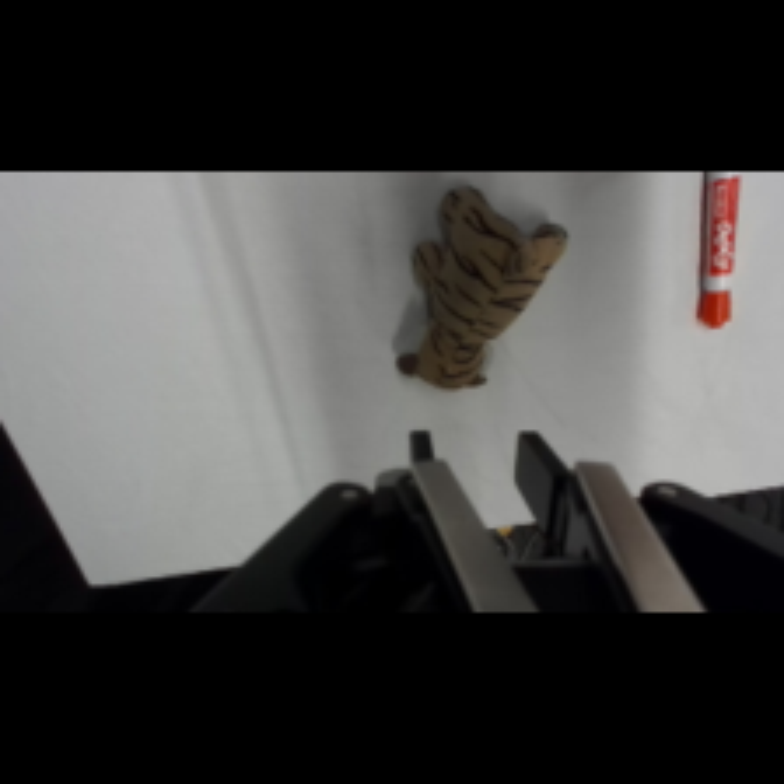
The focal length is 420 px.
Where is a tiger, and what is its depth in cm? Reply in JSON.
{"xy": [484, 274], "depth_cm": 30.5}
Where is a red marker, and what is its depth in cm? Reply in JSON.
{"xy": [722, 190], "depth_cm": 29.7}
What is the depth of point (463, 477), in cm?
39.5
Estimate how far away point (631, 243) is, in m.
0.323
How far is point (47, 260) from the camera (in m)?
0.333
